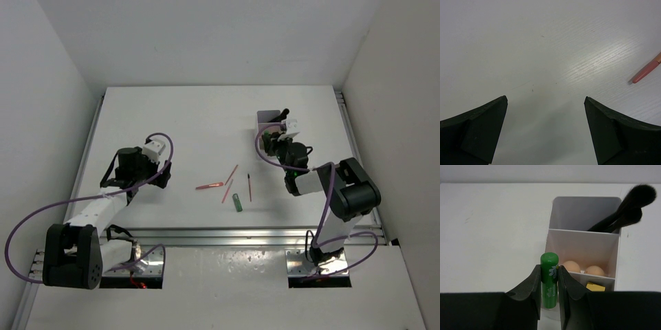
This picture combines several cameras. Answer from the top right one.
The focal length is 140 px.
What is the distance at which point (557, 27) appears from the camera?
23.0cm

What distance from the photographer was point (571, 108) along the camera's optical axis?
0.726 feet

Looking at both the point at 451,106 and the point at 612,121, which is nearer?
the point at 612,121

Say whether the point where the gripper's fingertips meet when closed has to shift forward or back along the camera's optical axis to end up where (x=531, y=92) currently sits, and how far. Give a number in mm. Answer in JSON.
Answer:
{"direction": "forward", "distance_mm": 76}

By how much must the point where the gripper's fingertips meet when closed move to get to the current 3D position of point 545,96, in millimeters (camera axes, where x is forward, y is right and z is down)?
(75, -4, 5)

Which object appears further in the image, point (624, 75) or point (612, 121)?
point (624, 75)

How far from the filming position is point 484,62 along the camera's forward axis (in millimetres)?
231

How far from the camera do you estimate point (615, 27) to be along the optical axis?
226 millimetres

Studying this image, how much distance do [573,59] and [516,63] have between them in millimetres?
96

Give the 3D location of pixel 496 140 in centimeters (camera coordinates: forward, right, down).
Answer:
(12.1, -5.0, 5.3)

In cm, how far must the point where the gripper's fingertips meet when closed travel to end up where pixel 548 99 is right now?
7.5

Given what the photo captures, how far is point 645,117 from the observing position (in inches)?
8.50

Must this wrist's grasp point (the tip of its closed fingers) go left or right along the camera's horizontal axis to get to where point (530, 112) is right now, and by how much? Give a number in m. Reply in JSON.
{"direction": "left", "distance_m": 0.029}

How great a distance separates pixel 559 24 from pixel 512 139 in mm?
209

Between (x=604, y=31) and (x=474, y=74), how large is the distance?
0.23m

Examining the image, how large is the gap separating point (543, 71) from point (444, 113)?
7.24 inches

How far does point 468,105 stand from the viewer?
0.23 metres

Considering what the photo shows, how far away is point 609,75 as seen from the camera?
222 mm

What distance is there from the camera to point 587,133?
8.59 inches

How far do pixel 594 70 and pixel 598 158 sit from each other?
0.15 meters

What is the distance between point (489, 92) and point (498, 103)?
11.5 centimetres

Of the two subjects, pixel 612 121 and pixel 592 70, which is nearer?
pixel 612 121

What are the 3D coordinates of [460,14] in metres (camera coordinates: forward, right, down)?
(0.238, -0.162, -0.122)

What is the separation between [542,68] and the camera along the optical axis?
0.745 feet

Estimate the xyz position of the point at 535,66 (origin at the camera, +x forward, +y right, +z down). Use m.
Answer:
(0.228, -0.028, -0.027)
